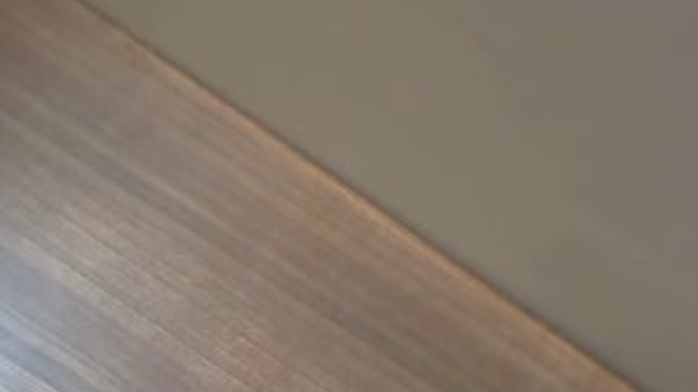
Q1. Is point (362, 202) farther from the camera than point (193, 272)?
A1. yes

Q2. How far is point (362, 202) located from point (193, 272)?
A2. 0.148 meters

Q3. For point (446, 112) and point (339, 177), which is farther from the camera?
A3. point (339, 177)

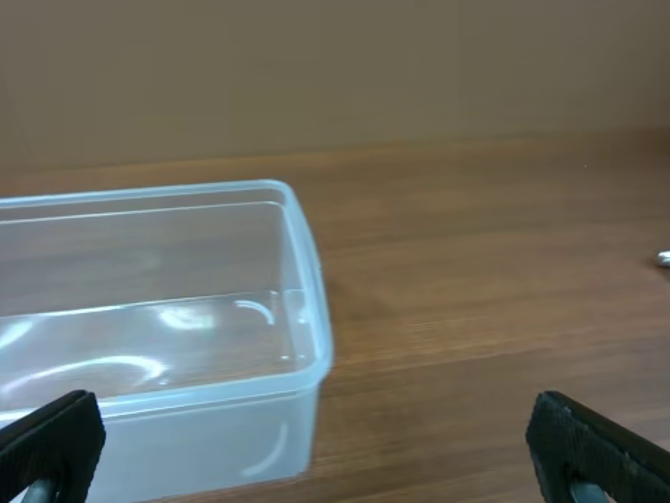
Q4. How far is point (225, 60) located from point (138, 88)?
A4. 0.112 meters

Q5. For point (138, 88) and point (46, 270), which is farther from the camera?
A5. point (138, 88)

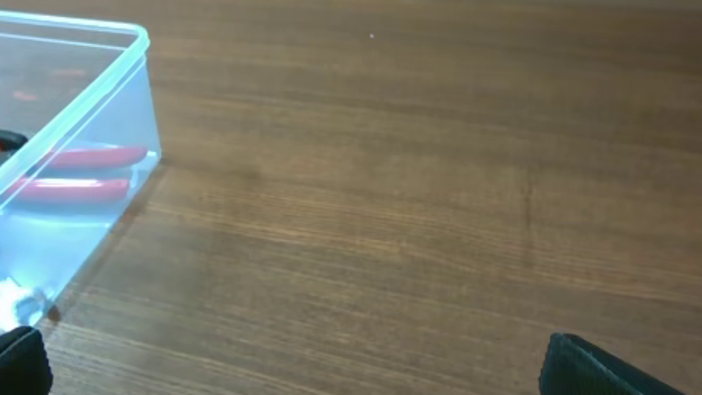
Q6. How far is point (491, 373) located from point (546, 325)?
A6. 0.044 meters

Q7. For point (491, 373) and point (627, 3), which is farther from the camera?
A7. point (627, 3)

